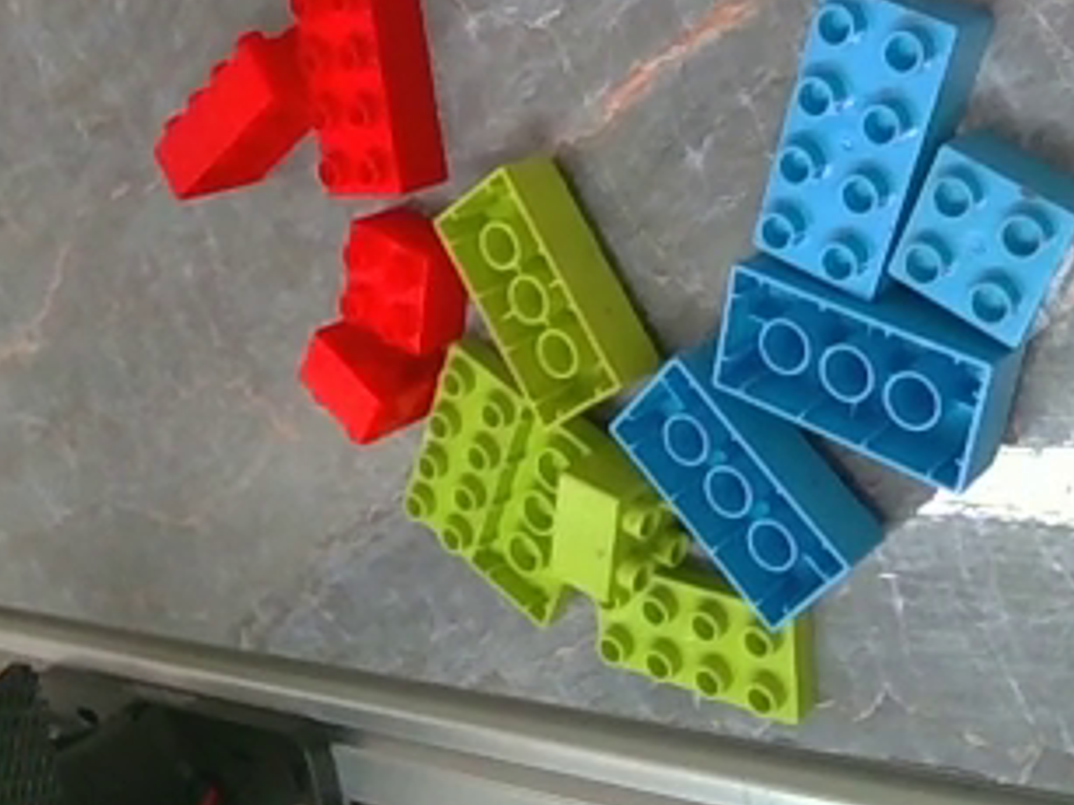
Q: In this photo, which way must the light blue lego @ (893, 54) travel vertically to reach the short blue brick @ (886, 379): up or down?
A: down
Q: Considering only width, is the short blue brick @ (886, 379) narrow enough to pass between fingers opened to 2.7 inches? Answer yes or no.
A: yes
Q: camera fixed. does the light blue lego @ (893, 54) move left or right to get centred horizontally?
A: left
